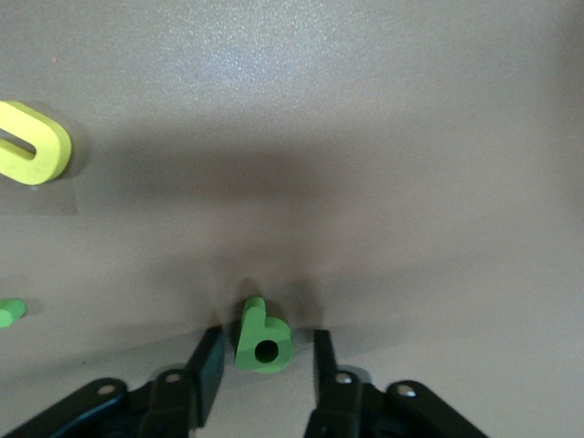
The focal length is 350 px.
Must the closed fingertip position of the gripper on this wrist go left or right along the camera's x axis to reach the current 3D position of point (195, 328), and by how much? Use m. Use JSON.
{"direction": "left", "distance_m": 0.032}

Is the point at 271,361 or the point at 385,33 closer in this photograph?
the point at 385,33

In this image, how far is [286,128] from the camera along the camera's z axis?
131 millimetres

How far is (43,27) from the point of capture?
0.375 ft

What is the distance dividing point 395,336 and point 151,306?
110 millimetres

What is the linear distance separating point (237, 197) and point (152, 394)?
0.238ft

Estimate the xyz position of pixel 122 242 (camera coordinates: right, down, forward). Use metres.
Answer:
(-0.068, 0.009, 0.139)

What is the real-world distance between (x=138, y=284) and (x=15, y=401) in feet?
0.266

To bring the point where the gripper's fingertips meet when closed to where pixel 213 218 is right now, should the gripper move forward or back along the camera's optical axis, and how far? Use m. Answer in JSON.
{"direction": "back", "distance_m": 0.024}

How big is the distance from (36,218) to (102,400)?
74mm

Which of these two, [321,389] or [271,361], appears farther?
[271,361]

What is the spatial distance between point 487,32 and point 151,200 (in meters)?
0.140

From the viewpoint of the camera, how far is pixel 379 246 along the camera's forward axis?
15.0 cm

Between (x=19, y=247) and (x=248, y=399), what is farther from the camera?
(x=248, y=399)

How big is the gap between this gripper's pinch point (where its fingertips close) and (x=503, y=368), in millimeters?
118

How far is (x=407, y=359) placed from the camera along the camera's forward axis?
17.0 centimetres

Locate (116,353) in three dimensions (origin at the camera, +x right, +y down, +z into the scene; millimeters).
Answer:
(-78, 58, 153)

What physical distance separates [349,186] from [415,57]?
0.174 feet

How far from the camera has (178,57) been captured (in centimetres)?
12.1

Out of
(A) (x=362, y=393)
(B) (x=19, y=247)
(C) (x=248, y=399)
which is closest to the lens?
(A) (x=362, y=393)

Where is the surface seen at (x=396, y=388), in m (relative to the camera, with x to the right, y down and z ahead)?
(0.032, 0.052, 0.109)

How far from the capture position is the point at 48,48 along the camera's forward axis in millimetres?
116

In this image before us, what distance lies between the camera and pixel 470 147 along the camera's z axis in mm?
140

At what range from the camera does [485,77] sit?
133mm

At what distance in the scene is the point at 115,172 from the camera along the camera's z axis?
0.428ft

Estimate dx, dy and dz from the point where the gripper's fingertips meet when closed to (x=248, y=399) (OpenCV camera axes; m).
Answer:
(-0.011, 0.026, 0.004)

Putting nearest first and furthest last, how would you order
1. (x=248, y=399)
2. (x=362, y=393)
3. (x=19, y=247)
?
(x=362, y=393) < (x=19, y=247) < (x=248, y=399)
